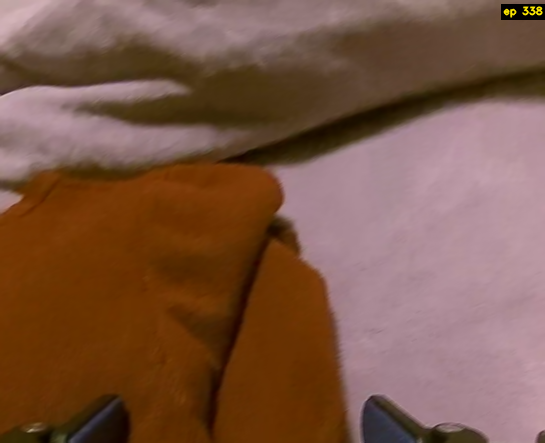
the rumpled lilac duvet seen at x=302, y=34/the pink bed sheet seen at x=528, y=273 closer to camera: The pink bed sheet
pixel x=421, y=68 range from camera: 29 cm
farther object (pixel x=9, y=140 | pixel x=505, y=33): Pixel x=9, y=140
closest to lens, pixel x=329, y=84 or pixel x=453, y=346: Pixel x=453, y=346
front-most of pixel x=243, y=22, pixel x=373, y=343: Pixel x=373, y=343
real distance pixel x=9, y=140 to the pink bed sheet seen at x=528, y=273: 35 cm
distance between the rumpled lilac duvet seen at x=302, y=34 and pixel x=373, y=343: 19 cm
